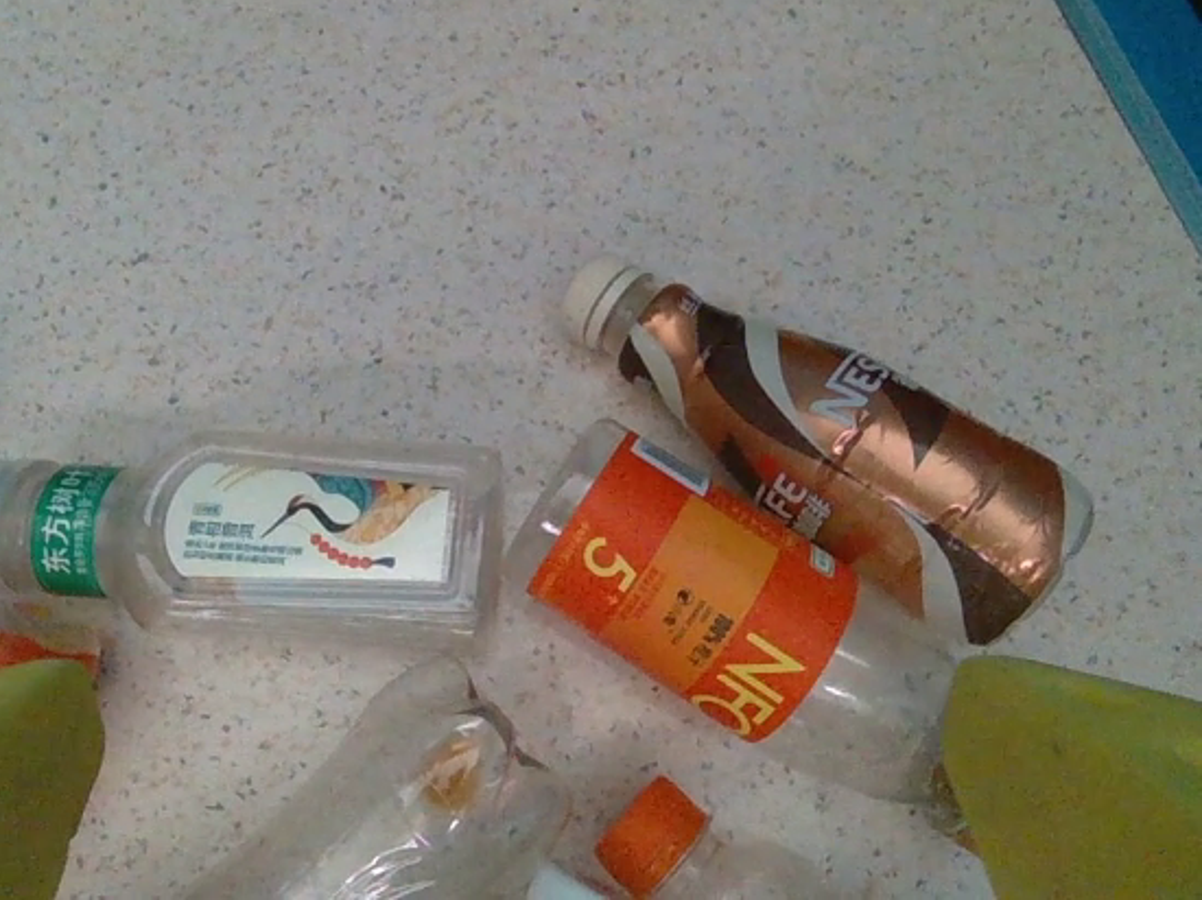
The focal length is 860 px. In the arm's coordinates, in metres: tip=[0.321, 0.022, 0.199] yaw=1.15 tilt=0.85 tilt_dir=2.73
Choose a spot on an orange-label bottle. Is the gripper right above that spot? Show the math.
Orange-label bottle: at (689, 582)
Going straight down, the gripper lands at: (521, 723)
Gap right in the picture ≈ 0.044 m
Gap up in the picture ≈ 0.033 m
Picture right, in the arm's axes = (cos(yaw), sin(yaw)) = (cos(1.15), sin(1.15)) = (0.408, 0.913)
Picture up, in the arm's axes = (-sin(yaw), cos(yaw)) = (-0.913, 0.408)
Move = gap right × picture right + gap up × picture up = 0.044 × (0.408, 0.913) + 0.033 × (-0.913, 0.408) = (-0.012, 0.054) m
New position = tip + move = (0.321, 0.022) + (-0.012, 0.054) = (0.309, 0.076) m
Length of the move = √((-0.012)² + 0.054²) = 0.055 m
Lined up (within 0.02 m)? 0.055 ≥ 0.02, so no
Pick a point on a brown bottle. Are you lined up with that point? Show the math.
Brown bottle: at (947, 512)
Going straight down, the gripper lands at: (521, 723)
Gap right in the picture ≈ 0.115 m
Gap up in the picture ≈ 0.051 m
Picture right, in the arm's axes = (cos(yaw), sin(yaw)) = (cos(1.15), sin(1.15)) = (0.408, 0.913)
Picture up, in the arm's axes = (-sin(yaw), cos(yaw)) = (-0.913, 0.408)
Move = gap right × picture right + gap up × picture up = 0.115 × (0.408, 0.913) + 0.051 × (-0.913, 0.408) = (0.000, 0.126) m
New position = tip + move = (0.321, 0.022) + (0.000, 0.126) = (0.321, 0.148) m
Length of the move = √(0.000² + 0.126²) = 0.126 m
Lined up (within 0.02 m)? 0.126 ≥ 0.02, so no
